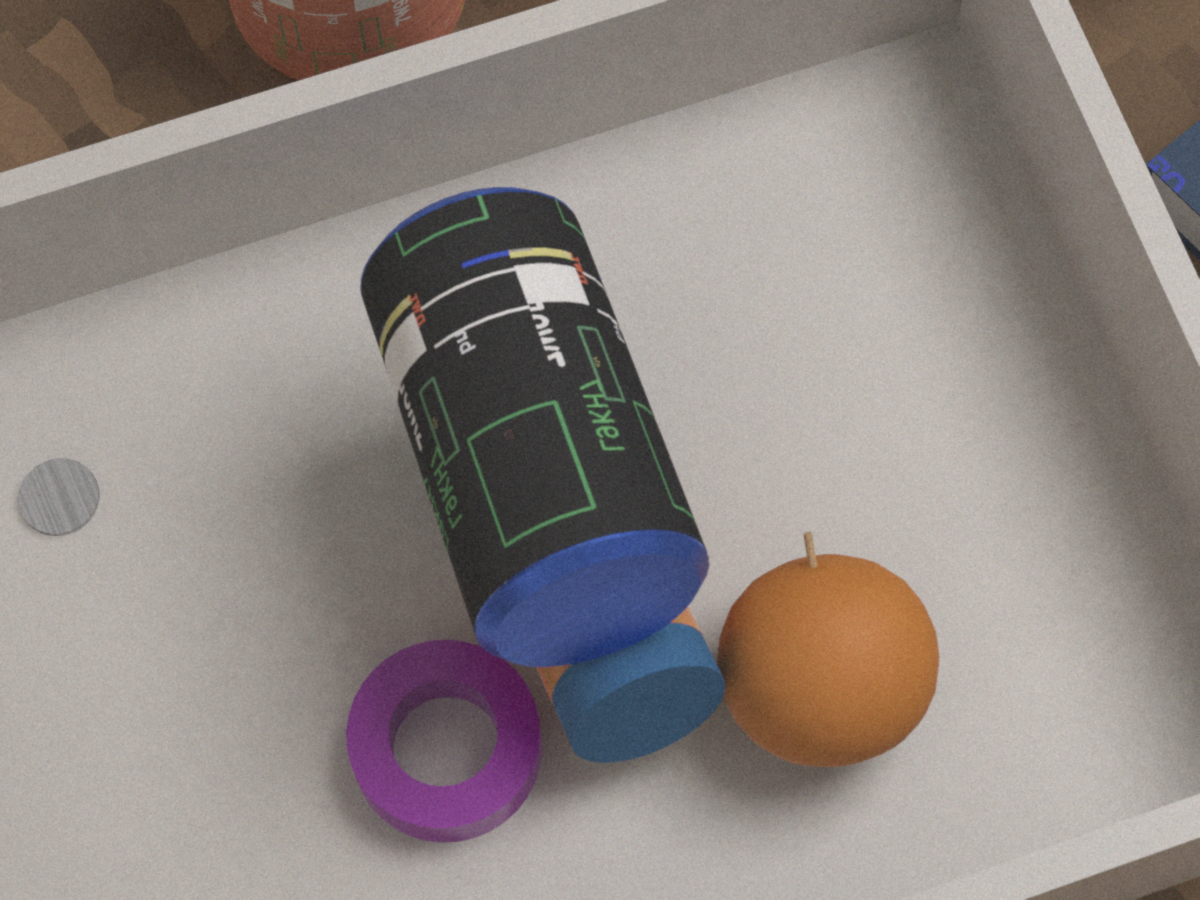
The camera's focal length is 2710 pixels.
(1) Identify the one closer to the camera: the can at pixel column 531, row 428 or the coin at pixel column 58, row 497.
Solution: The can is closest.
(2) How far does the camera sit from pixel column 105, row 804?
Solution: The camera is 807mm from pixel column 105, row 804.
(3) What is the true 3D distance from pixel column 661, row 62 to the coin at pixel column 58, row 497?
Solution: It comes to 232mm.
(4) Estimate depth: pixel column 751, row 79.
Solution: 887mm, roughly.
